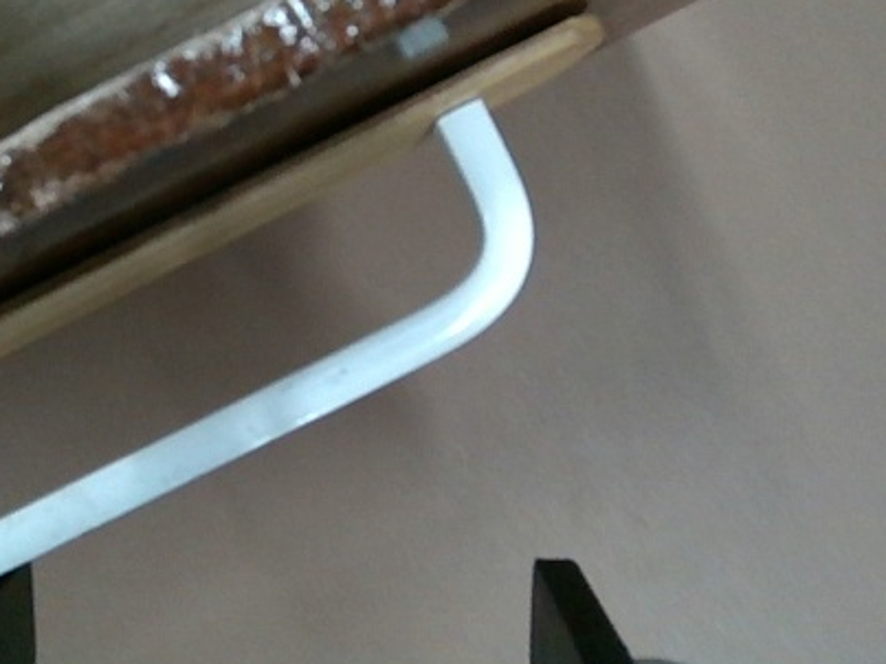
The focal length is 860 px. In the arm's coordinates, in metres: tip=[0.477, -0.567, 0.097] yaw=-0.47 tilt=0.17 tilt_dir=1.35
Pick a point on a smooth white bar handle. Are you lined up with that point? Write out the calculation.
Smooth white bar handle: pixel (438, 328)
Spot straight below the gripper: (318, 500)
Error right in the image ≈ 0.029 m
Error up in the image ≈ 0.052 m
Image right, in the arm's axes = (cos(yaw), sin(yaw)) = (cos(-0.47), sin(-0.47)) = (0.892, -0.453)
Image up, in the arm's axes = (-sin(yaw), cos(yaw)) = (0.453, 0.892)
Move = error right × image right + error up × image up = 0.029 × (0.892, -0.453) + 0.052 × (0.453, 0.892) = (0.049, 0.033) m
Goal = tip + move = (0.477, -0.567) + (0.049, 0.033) = (0.526, -0.534) m
Length of the move = √(0.049² + 0.033²) = 0.059 m
Lined up (within 0.02 m)? 0.059 ≥ 0.02, so no
